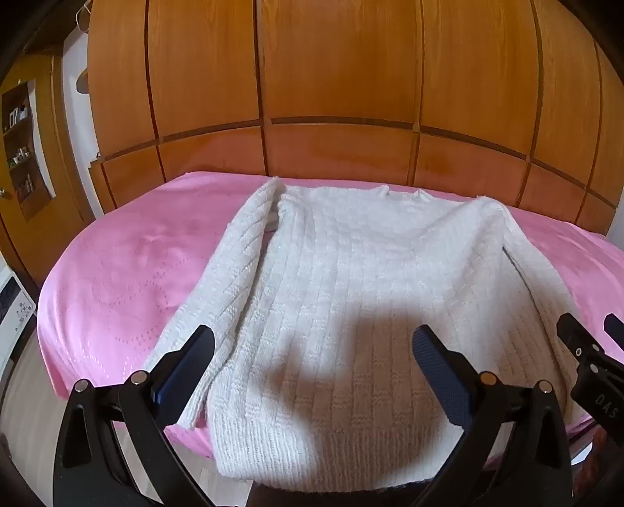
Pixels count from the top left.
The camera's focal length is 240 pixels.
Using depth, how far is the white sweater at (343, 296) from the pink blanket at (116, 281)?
12.7 inches
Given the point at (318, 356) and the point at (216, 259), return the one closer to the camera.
The point at (318, 356)
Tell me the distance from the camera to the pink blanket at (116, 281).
10.5 inches
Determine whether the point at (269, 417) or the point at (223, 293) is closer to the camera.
The point at (269, 417)
